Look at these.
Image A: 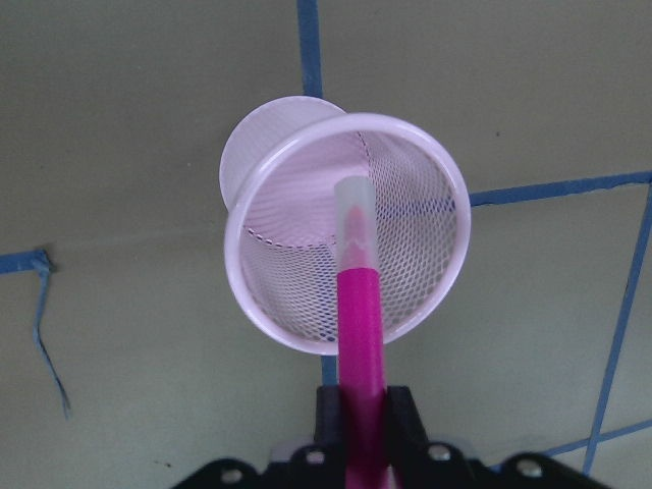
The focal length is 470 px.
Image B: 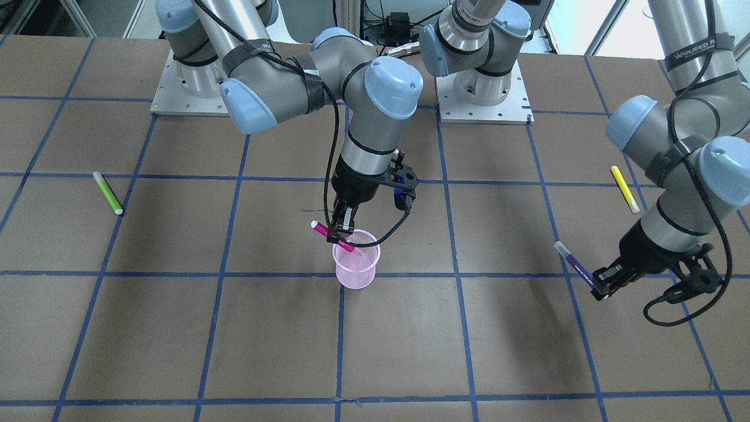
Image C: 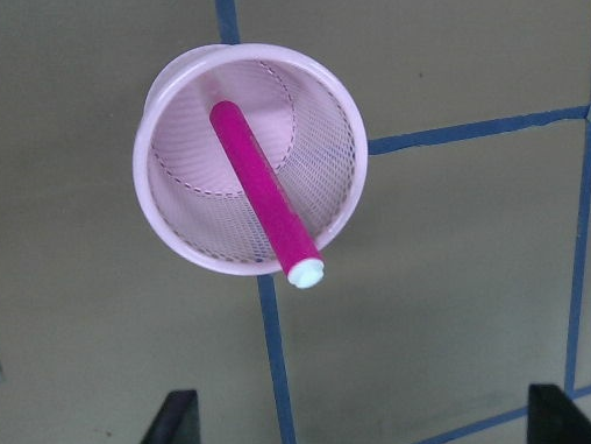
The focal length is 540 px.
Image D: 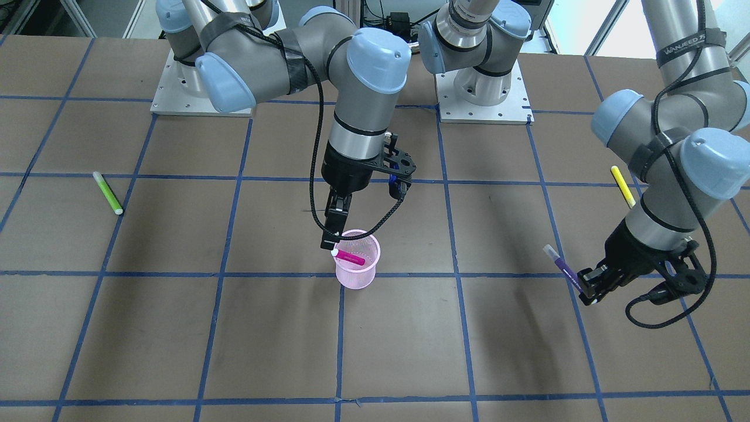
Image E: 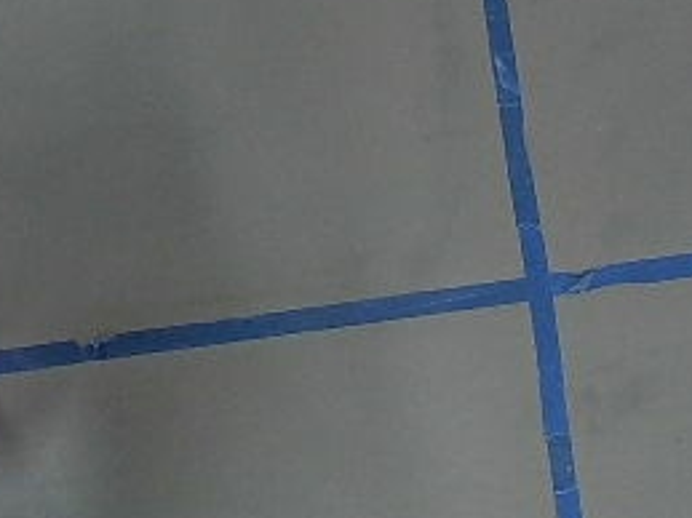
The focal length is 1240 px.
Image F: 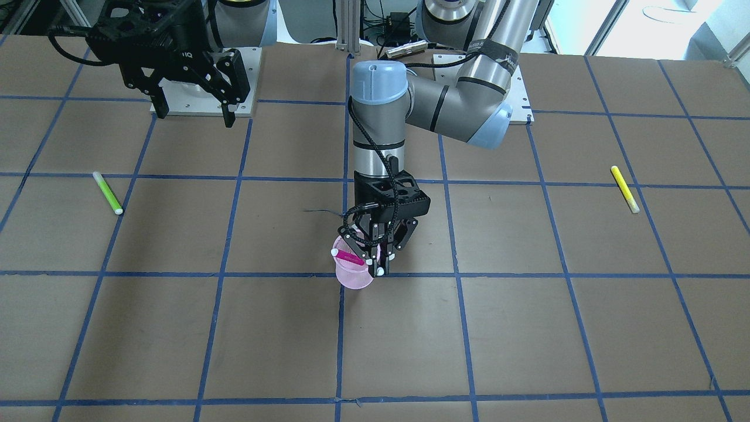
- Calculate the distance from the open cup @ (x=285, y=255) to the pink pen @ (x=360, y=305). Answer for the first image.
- About 99 mm.
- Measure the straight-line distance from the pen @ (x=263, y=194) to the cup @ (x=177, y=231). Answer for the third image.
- About 37 mm.
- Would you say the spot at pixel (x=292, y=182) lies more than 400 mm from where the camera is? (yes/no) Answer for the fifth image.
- Yes.
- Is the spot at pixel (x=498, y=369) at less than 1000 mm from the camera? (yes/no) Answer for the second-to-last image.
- Yes.
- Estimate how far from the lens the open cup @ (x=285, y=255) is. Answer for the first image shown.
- About 251 mm.
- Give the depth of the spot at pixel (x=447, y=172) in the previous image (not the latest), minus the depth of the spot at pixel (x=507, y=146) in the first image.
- 236 mm.
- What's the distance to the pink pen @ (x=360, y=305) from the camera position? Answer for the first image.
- About 158 mm.
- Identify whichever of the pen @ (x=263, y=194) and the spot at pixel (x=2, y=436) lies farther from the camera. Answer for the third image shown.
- The spot at pixel (x=2, y=436).
